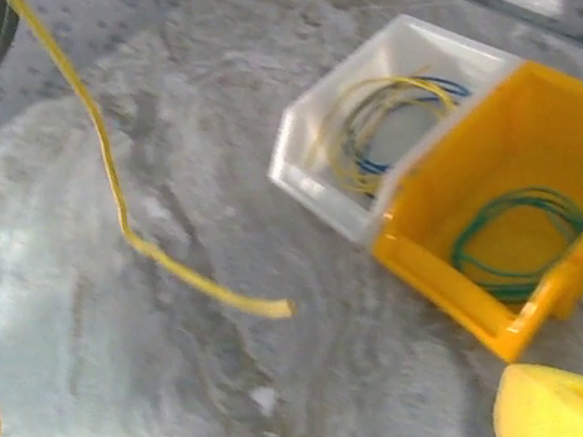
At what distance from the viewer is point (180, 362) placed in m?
0.46

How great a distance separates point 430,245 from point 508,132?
0.11 meters

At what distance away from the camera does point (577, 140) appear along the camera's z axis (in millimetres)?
433

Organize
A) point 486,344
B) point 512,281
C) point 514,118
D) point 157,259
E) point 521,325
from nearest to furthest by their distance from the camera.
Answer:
point 521,325 → point 486,344 → point 512,281 → point 514,118 → point 157,259

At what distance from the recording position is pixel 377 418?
0.40 meters

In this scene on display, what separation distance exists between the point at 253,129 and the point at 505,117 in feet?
0.82

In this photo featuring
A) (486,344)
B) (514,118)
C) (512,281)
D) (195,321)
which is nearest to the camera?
(486,344)

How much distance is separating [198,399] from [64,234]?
0.25 metres

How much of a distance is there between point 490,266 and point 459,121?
10.6 centimetres

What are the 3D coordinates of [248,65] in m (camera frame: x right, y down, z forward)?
(-0.050, -0.176, 0.652)

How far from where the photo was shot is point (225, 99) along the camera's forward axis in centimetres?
63.0

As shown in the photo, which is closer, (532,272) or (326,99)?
(532,272)

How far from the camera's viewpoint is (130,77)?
2.313ft

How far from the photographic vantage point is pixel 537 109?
1.448 ft

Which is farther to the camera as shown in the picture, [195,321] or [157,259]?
[157,259]

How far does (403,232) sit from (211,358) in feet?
0.58

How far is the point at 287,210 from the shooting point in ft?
1.70

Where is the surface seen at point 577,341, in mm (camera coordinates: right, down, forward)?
(185, 79, 395)

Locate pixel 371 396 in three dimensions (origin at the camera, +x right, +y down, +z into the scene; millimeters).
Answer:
(54, 121, 409)

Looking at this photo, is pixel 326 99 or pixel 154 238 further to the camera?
pixel 154 238

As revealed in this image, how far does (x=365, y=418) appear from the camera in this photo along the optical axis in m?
0.40

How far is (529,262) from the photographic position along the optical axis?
0.42 metres

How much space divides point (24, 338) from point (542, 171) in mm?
465
